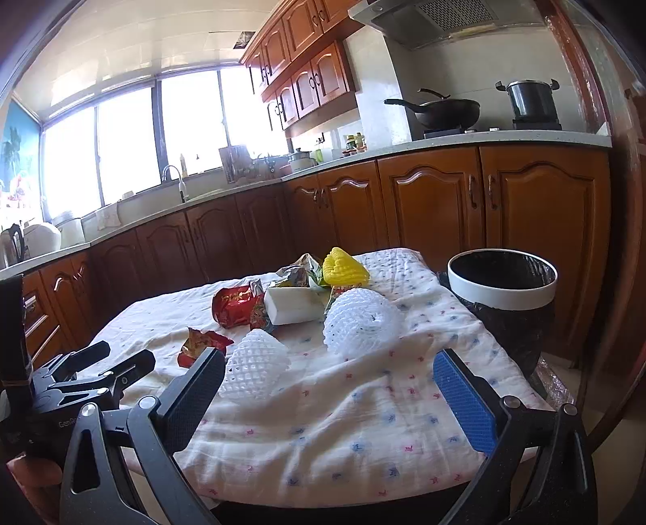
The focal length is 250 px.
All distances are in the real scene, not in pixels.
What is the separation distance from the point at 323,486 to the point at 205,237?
5.002 feet

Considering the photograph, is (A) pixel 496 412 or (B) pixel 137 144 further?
(B) pixel 137 144

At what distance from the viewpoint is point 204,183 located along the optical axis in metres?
1.677

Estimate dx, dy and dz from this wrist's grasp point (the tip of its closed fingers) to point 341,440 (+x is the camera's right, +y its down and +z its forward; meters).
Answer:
(0.010, 0.088, 0.030)

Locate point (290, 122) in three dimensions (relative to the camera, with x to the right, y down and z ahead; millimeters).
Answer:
(-288, -1210, 1656)

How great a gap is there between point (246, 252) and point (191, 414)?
156.4 cm

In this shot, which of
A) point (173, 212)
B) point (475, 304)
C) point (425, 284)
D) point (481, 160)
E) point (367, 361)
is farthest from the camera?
point (173, 212)

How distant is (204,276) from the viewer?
4.736 ft

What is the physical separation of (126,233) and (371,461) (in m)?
1.655

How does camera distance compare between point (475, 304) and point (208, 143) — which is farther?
point (208, 143)

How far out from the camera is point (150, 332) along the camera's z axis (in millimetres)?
403

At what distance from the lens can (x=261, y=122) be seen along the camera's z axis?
1923 mm

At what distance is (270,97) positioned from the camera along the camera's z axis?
171.7 centimetres

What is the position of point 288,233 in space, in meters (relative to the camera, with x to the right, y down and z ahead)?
(-0.267, -0.295, 1.665)

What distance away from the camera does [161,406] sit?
0.061 m

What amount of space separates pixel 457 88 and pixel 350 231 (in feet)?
3.227

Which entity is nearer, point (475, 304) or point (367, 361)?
point (367, 361)

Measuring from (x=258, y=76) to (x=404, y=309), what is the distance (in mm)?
2257

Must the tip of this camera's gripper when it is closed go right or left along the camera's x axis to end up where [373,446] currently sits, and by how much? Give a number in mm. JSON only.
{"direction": "right", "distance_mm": 32}

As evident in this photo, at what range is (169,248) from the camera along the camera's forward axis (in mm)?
1292

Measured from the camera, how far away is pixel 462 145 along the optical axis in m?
0.589

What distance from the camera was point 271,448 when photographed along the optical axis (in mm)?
161

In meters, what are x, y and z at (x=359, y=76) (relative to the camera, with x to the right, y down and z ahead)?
(0.180, -1.120, 1.041)

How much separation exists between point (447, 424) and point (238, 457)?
171 mm

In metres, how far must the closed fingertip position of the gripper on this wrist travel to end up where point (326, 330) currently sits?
0.125

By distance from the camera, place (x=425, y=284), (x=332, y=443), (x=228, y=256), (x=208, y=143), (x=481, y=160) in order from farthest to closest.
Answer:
(x=208, y=143) → (x=228, y=256) → (x=481, y=160) → (x=425, y=284) → (x=332, y=443)

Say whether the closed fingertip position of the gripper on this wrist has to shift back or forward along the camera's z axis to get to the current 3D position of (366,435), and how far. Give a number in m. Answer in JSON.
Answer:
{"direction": "forward", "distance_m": 0.031}
